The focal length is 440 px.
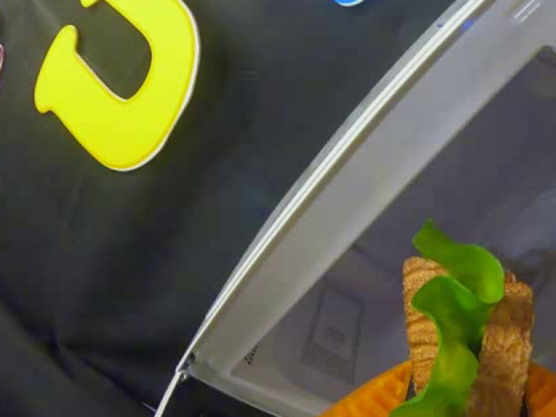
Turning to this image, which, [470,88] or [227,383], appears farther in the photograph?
[227,383]

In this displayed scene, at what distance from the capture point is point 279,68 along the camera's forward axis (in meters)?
0.505

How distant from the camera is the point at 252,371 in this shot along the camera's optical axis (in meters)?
0.256

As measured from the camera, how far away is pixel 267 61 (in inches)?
19.95

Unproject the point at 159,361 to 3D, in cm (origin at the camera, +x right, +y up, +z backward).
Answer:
(-27.1, -34.1, -81.7)

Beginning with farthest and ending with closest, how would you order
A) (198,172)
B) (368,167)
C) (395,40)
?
(198,172)
(395,40)
(368,167)

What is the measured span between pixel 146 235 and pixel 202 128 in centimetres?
23.0

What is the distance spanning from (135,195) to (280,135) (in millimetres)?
273

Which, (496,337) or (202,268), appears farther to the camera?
(202,268)

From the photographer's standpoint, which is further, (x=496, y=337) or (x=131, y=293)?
(x=131, y=293)

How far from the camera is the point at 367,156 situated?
0.495ft

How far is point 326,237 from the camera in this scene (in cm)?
17.4

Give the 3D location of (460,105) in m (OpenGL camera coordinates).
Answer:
(0.061, 0.040, -0.132)

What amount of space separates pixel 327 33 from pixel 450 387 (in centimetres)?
46.8

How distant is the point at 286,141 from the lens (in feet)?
1.771

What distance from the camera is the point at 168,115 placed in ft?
1.839

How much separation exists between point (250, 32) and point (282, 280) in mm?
418

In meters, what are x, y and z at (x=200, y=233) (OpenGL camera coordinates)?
(-0.119, -0.043, -0.644)

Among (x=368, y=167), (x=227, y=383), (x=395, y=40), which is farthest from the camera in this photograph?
(x=395, y=40)

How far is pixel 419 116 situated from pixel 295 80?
392 millimetres

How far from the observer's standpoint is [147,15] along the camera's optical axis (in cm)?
52.8

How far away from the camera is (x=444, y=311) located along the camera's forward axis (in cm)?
10.7

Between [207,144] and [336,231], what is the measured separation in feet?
1.439
